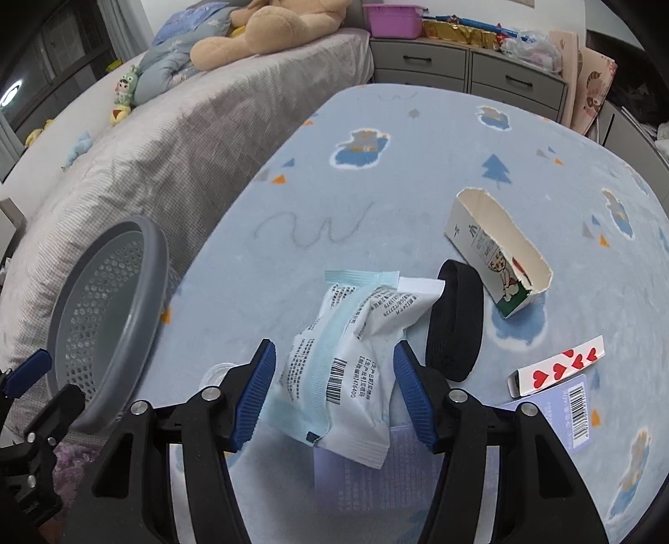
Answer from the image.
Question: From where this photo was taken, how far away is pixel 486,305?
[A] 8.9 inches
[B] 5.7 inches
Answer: [B] 5.7 inches

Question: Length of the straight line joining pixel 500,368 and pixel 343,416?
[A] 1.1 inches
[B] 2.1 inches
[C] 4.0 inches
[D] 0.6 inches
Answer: [C] 4.0 inches

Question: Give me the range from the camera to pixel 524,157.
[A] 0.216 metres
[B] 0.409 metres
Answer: [A] 0.216 metres

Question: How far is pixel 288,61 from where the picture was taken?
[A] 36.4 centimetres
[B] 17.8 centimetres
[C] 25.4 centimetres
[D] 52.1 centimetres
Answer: [D] 52.1 centimetres

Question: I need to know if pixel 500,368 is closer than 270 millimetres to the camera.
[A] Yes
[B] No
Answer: [A] Yes

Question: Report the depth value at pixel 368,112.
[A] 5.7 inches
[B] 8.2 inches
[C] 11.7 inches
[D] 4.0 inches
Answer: [C] 11.7 inches

